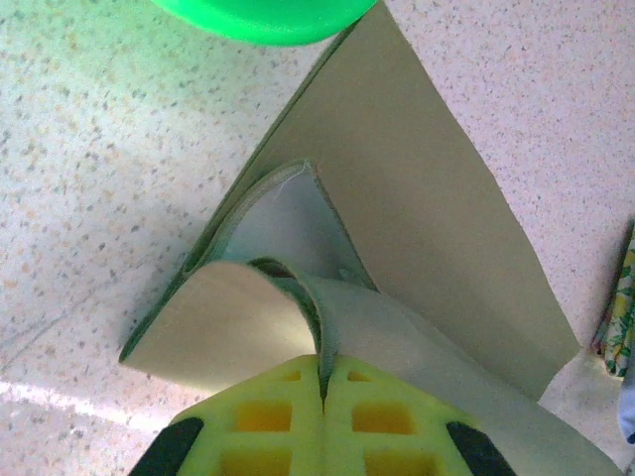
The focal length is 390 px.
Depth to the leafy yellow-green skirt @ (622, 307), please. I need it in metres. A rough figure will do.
~0.43 metres
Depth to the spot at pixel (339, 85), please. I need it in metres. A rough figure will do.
~0.25 metres
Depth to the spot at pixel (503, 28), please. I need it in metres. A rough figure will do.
~0.31 metres
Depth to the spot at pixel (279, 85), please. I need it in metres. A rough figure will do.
~0.23 metres
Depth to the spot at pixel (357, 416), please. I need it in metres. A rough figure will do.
~0.07 metres
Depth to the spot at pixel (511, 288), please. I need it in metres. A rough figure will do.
~0.36 metres
